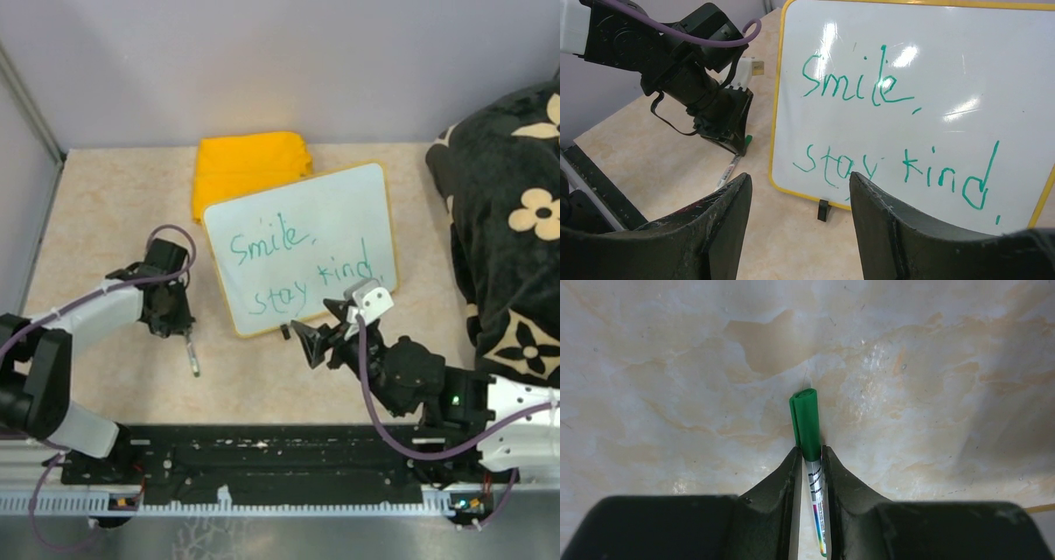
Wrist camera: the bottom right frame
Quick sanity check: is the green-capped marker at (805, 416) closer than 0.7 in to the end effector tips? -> no
